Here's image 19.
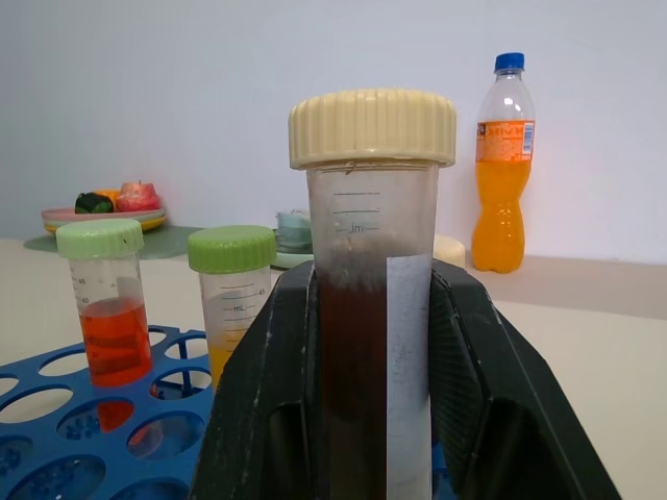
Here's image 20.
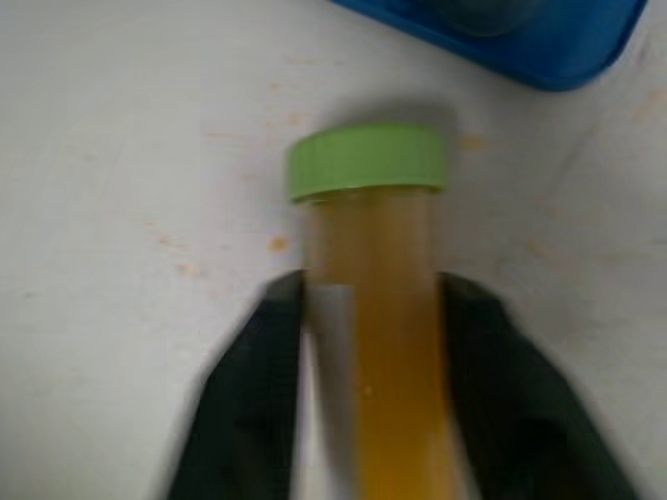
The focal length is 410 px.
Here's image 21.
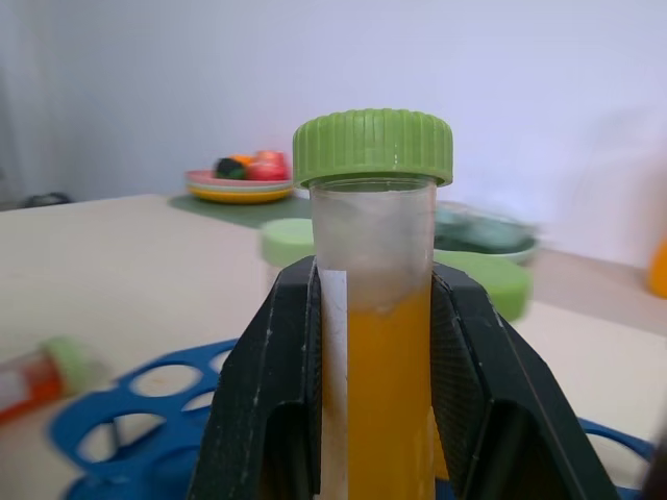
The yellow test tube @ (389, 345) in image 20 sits 3.2 in from the camera.
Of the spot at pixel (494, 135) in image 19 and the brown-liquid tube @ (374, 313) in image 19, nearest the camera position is the brown-liquid tube @ (374, 313) in image 19.
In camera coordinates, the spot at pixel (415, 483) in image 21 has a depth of 3.4 in.
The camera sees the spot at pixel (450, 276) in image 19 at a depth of 3.3 in.
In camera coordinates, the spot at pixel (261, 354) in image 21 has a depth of 2.5 in.
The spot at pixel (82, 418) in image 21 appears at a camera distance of 5.6 in.
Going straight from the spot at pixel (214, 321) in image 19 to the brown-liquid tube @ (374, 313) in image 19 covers 4.1 in.
